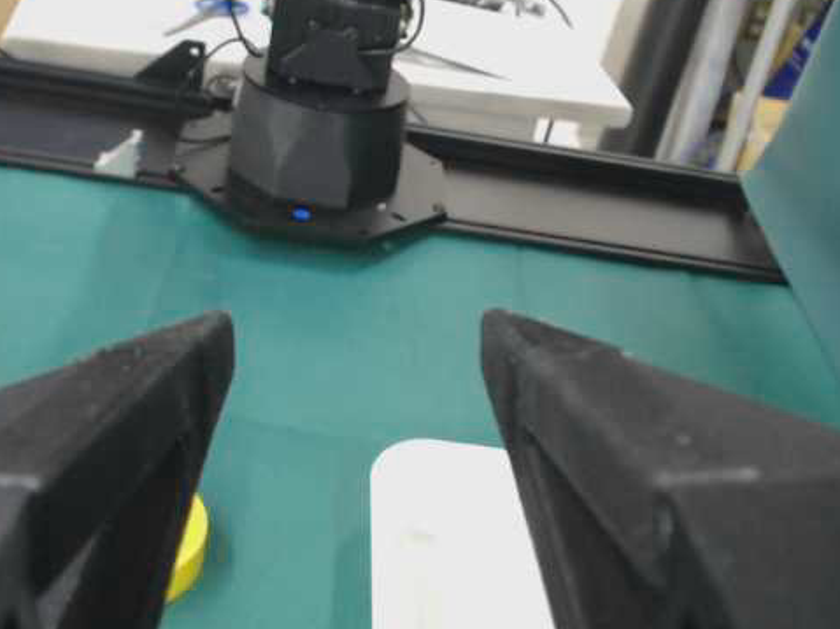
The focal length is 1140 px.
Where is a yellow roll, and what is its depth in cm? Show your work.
Pixel: (193, 563)
Endpoints: (180, 596), (203, 506)
Size in the image = √((203 - 180)² + (596 - 506)²) = 93 px
Actual size ≈ 4.1 cm
Distance = focal length · actual size / size in the image = 1140 · 4.1 / 93 = 50.3 cm
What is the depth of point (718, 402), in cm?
10.7
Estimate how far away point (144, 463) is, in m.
0.118
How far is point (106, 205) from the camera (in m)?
0.787
